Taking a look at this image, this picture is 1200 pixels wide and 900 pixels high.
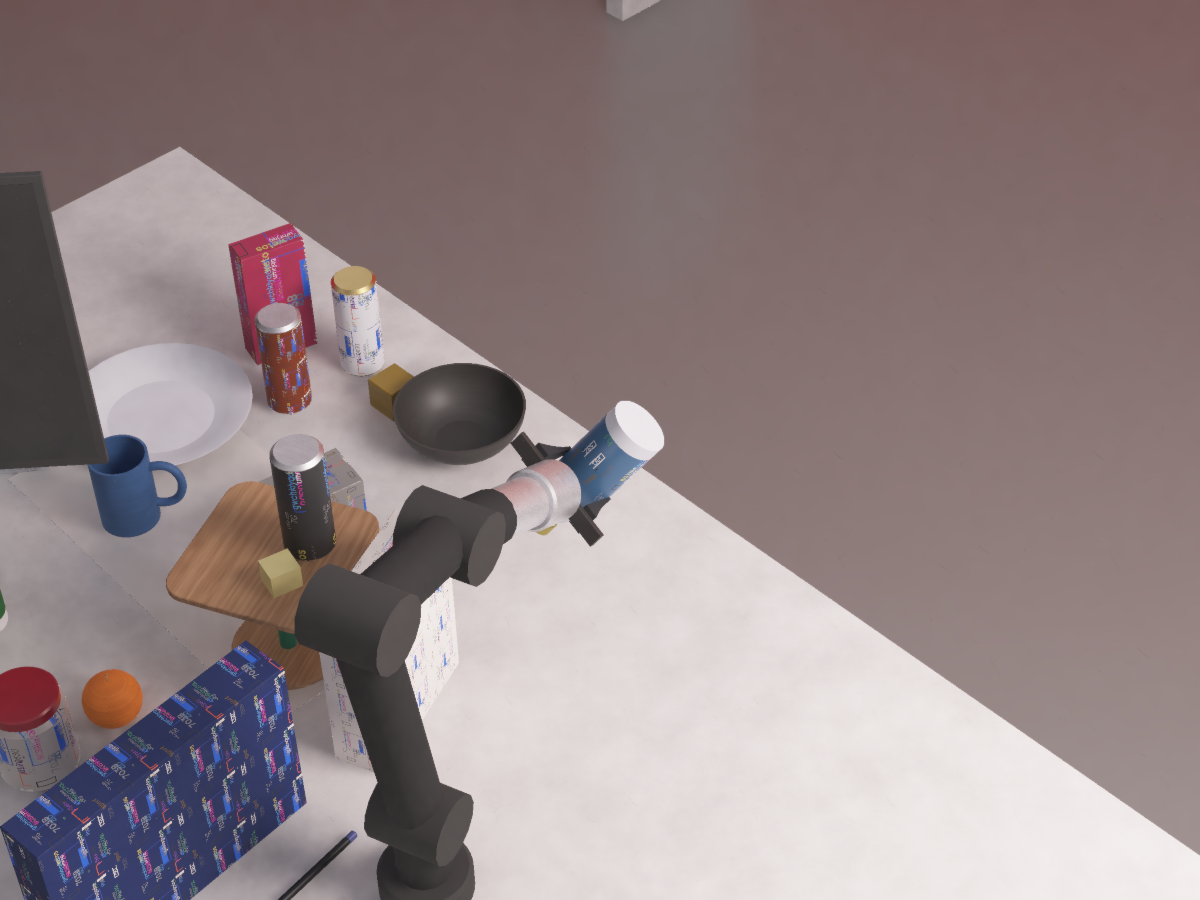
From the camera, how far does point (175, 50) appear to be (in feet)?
14.325

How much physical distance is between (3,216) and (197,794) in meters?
0.585

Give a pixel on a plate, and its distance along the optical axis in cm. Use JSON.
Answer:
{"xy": [172, 399], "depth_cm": 254.9}

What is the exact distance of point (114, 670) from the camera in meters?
2.182

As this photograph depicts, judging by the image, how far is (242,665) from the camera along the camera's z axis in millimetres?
1981

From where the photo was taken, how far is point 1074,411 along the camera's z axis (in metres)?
3.553

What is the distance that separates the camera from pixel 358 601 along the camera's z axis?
5.512ft

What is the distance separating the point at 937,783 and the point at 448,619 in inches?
20.43

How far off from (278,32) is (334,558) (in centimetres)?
248.2

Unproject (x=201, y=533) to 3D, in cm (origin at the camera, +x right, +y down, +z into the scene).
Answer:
(-40.8, 8.5, 218.8)

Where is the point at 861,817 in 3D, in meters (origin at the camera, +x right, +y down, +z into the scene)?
(0.257, 0.361, 2.102)

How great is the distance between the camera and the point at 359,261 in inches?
152.00

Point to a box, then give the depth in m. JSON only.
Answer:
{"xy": [271, 280], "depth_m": 2.528}

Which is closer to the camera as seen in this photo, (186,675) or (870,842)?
(870,842)

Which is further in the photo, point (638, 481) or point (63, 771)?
point (638, 481)

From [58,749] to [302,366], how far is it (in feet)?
1.912

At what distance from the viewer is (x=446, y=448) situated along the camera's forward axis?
8.150 ft

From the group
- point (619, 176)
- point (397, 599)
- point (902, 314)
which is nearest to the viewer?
point (397, 599)

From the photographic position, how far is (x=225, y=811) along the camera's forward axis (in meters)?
2.016
